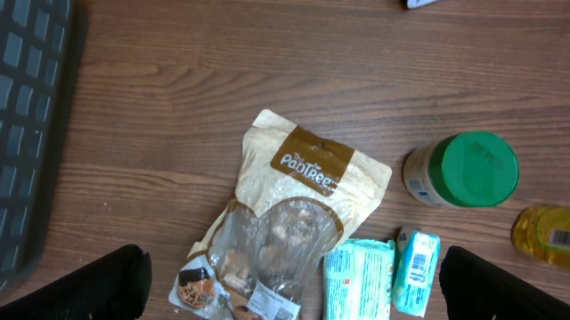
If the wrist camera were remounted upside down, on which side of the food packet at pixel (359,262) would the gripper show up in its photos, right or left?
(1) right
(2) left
(1)
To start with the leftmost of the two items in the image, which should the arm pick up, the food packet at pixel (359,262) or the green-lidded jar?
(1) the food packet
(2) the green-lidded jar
(1)
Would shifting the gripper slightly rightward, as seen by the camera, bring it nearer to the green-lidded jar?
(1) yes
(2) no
(1)
